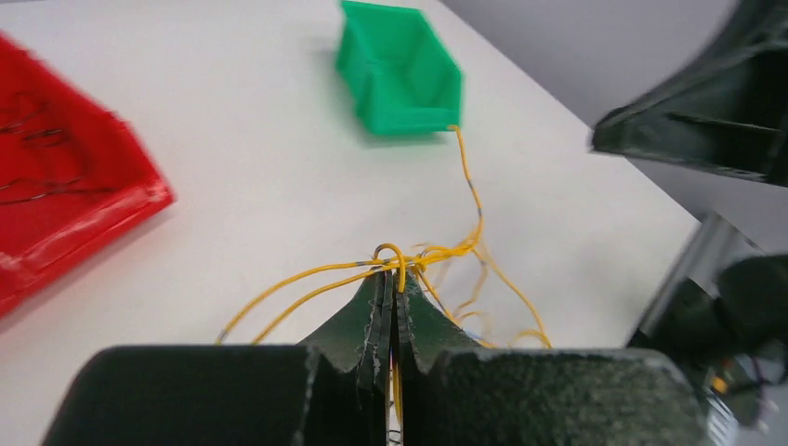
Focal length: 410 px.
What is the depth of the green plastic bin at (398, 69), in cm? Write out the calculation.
Actual size ≈ 16.1 cm
Edge pixels: (336, 67), (457, 67)
Apparent size = 457 - 336 = 121 px
Distance from the camera = focal length × actual size / apparent size = 410 × 16.1 / 121 = 54.6 cm
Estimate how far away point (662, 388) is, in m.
0.031
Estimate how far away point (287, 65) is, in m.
0.520
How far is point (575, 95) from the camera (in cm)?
72.2
